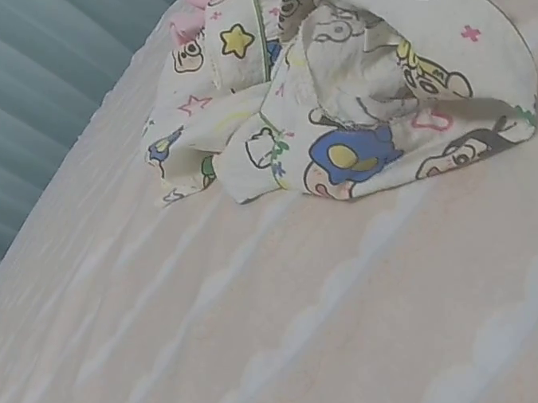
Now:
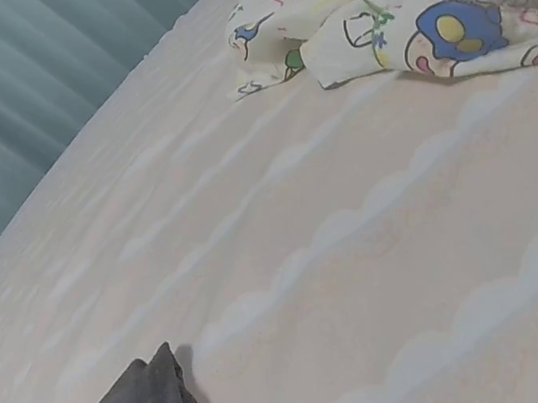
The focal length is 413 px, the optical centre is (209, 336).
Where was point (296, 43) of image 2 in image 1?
[207, 154]
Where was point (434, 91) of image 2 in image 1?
[338, 211]
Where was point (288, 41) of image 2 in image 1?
[200, 153]
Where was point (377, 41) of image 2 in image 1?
[277, 168]
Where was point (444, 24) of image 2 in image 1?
[335, 153]
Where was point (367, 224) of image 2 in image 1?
[287, 365]
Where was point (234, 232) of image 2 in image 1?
[174, 363]
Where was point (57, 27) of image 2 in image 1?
out of view
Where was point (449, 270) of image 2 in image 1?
out of view
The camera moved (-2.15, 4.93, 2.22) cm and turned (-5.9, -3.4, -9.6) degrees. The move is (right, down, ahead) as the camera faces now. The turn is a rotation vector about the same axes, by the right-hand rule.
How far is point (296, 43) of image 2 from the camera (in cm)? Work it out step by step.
Match in image 1: (207, 154)
Lens distortion: too large to triangulate
Depth ≈ 25.5 cm
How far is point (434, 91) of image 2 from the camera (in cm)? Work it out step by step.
Match in image 1: (338, 211)
Lens distortion: too large to triangulate
Depth ≈ 17.1 cm
